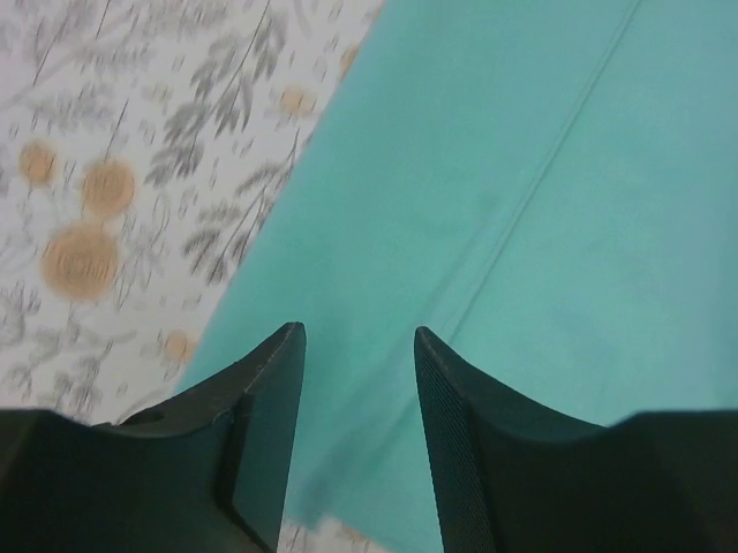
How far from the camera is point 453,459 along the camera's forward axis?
3.36 inches

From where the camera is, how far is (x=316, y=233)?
22.8cm

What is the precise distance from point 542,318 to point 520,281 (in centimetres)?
2.2

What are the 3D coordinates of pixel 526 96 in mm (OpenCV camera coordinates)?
(84, -94, 228)

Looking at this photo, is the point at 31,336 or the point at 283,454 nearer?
the point at 283,454

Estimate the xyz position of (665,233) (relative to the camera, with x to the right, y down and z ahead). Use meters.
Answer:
(0.156, -0.024, 0.228)

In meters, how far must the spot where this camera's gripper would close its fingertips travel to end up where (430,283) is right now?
0.09

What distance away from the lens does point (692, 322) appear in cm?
22.8

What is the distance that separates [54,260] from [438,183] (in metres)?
0.20

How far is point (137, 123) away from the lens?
0.23 m

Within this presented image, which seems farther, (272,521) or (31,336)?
(31,336)

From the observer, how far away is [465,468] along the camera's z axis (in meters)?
0.08

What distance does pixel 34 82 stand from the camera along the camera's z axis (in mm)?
229

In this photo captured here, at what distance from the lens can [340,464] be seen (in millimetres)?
228

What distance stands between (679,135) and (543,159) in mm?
71

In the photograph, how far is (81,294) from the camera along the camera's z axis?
9.02 inches

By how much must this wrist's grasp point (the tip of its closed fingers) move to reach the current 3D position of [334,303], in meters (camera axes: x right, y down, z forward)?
(-0.011, -0.006, 0.079)

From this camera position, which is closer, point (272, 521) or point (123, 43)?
point (272, 521)

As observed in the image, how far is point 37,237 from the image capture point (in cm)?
22.9

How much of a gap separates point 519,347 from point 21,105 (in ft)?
0.93

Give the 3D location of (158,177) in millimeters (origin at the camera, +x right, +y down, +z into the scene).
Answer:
(-102, -52, 229)

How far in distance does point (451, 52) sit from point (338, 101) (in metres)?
0.06

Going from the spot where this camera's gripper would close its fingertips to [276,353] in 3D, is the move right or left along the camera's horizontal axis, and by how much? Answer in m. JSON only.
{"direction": "left", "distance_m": 0.020}

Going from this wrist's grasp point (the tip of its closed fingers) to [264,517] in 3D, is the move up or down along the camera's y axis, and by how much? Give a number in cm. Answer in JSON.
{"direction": "down", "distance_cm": 3.2}

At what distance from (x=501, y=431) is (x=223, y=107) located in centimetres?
21.6
